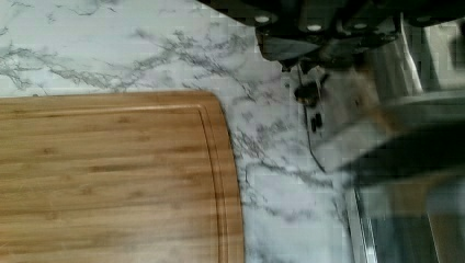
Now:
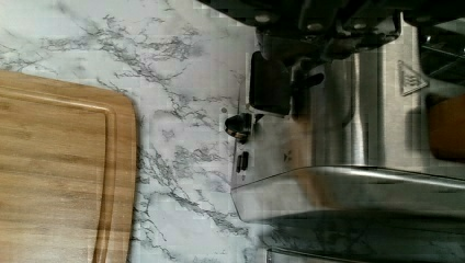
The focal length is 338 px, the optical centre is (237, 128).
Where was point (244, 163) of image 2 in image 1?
[318, 122]
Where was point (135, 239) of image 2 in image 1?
[243, 203]
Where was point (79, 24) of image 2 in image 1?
[157, 44]
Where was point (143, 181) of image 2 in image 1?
[237, 157]
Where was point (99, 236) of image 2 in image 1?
[217, 204]
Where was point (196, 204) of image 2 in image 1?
[284, 168]
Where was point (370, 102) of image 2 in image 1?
[417, 44]
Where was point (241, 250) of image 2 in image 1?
[330, 199]
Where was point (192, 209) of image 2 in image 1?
[281, 173]
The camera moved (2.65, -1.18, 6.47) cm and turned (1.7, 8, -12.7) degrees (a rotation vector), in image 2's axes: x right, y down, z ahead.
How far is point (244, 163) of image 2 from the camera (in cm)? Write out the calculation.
In image 1: (318, 122)
Lens distortion: small
Without the rotation = (318, 122) rotated by (-1.7, -8, 12.7) degrees = (268, 144)
Shift in x = 268 - 244 = 24 px
Pixels from centre = 268 - 237 = 31 px
Depth = (focal length · move right - pixels from centre · move ahead) / shift = (338 · 2.65 - 31 · 6.47) / 24 = (895.7 - 200.57) / 24 = 695.13 / 24 = 29.0 cm
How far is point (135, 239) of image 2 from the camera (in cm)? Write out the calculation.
In image 1: (243, 203)
Lens distortion: small
Without the rotation = (243, 203) rotated by (-1.7, -8, 12.7) degrees = (178, 209)
Shift in x = 178 - 135 = 43 px
Pixels from centre = 178 - 237 = -59 px
Depth = (focal length · move right - pixels from centre · move ahead) / shift = (338 · 2.65 - (-59) · 6.47) / 43 = (895.7 - (-381.73)) / 43 = 1277.43 / 43 = 29.7 cm
